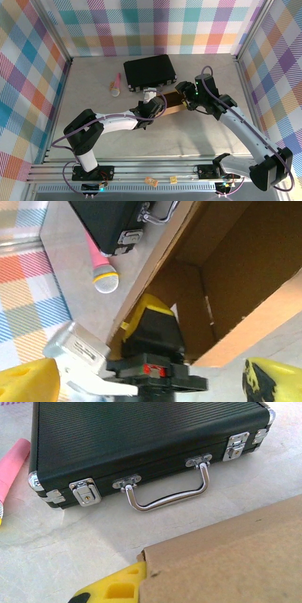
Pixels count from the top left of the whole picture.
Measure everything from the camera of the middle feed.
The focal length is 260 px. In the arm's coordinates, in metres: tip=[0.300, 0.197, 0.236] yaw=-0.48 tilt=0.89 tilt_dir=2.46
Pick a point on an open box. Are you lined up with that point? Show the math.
Open box: at (255, 246)
Spot straight below the gripper: (295, 290)
Offset right in the picture ≈ -0.066 m
Offset up in the picture ≈ 0.010 m
Picture right, in the arm's axes = (cos(yaw), sin(yaw)) = (cos(-0.48), sin(-0.48)) = (0.887, -0.462)
Picture up, in the arm's axes = (-sin(yaw), cos(yaw)) = (0.462, 0.887)
Move = offset right × picture right + offset up × picture up = -0.066 × (0.887, -0.462) + 0.010 × (0.462, 0.887) = (-0.054, 0.039) m
New position = tip + move = (0.300, 0.197) + (-0.054, 0.039) = (0.246, 0.236) m
Distance to move = √((-0.054)² + 0.039²) = 0.067 m
Lined up (within 0.02 m)? 0.067 ≥ 0.02, so no
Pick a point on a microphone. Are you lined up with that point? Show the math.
Microphone: at (101, 269)
Spot straight below the gripper: (295, 290)
Offset right in the picture ≈ -0.366 m
Offset up in the picture ≈ -0.078 m (as if seen from straight overhead; perspective puts the point's pixel above the landing spot)
Picture right, in the arm's axes = (cos(yaw), sin(yaw)) = (cos(-0.48), sin(-0.48)) = (0.887, -0.462)
Picture up, in the arm's axes = (-sin(yaw), cos(yaw)) = (0.462, 0.887)
Move = offset right × picture right + offset up × picture up = -0.366 × (0.887, -0.462) + (-0.078) × (0.462, 0.887) = (-0.361, 0.100) m
New position = tip + move = (0.300, 0.197) + (-0.361, 0.100) = (-0.061, 0.297) m
Distance to move = √((-0.361)² + 0.100²) = 0.375 m
Lined up (within 0.02 m)? 0.375 ≥ 0.02, so no
